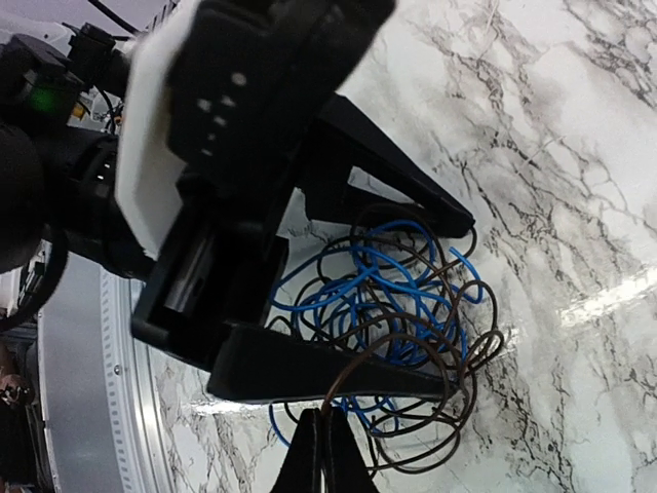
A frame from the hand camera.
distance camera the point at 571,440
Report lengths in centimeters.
Its depth is about 10.4 cm.
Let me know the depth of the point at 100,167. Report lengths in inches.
It's roughly 4.5 in from the lens.
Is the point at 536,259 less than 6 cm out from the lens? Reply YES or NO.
NO
